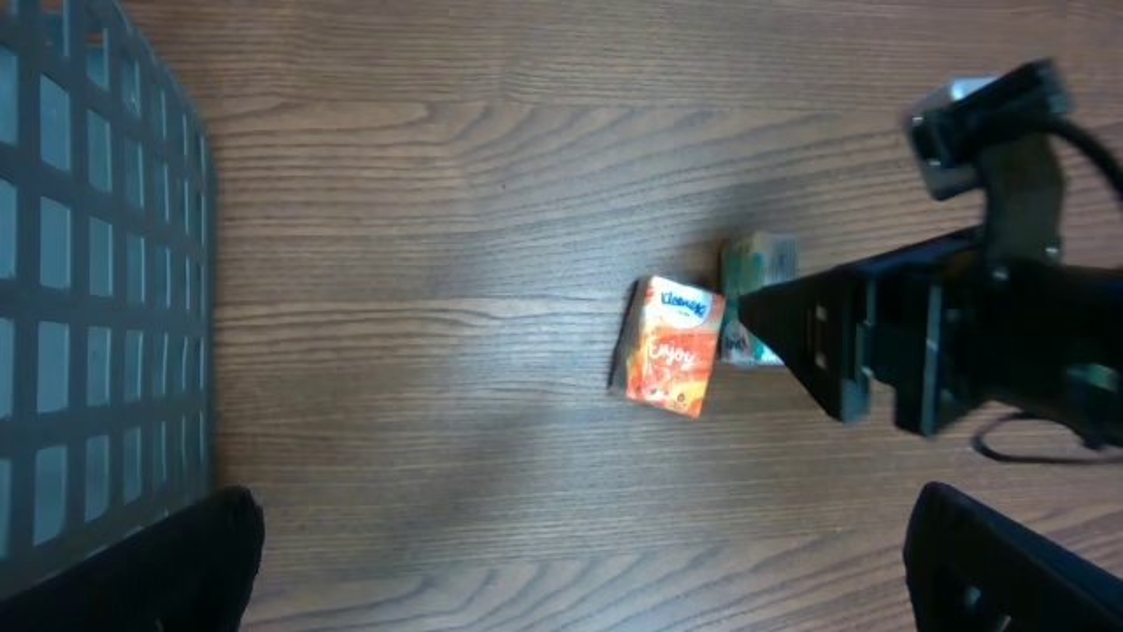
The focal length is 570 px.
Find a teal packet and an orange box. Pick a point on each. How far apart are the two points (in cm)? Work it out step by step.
Teal packet: pixel (758, 257), depth ~ 32.3 cm
Orange box: pixel (672, 323), depth ~ 33.6 cm
Gap in the image plane ~ 6.0 cm
Depth gap = 33.6 - 32.3 = 1.3 cm
Straight-line distance = sqrt(gap in the image plane**2 + depth gap**2) = sqrt(6.0**2 + 1.3**2) = 6.1 cm
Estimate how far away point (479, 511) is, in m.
0.340
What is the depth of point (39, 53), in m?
0.167
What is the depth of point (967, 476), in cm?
38.9
